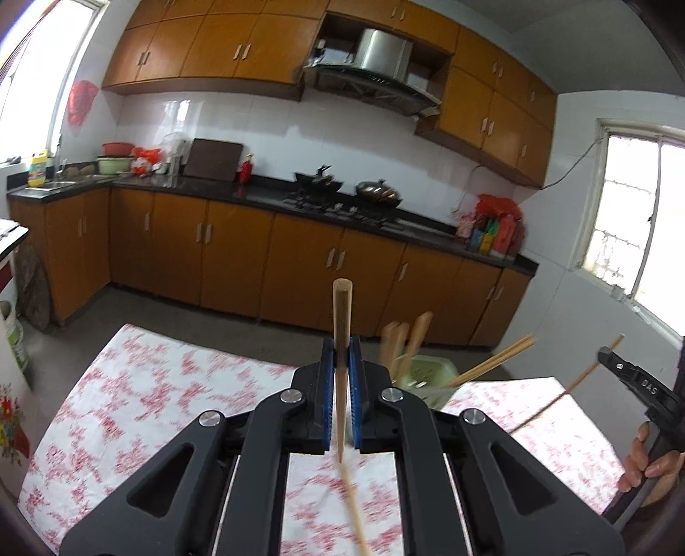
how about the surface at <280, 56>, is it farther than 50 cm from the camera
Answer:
yes
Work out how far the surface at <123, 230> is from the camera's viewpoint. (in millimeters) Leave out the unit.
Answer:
1181
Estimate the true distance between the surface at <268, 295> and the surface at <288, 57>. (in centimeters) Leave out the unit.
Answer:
142.9
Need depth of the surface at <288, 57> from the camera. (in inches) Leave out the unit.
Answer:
43.7
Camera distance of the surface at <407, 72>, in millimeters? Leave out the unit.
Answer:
1502
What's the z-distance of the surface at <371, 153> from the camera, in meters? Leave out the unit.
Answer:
1.741
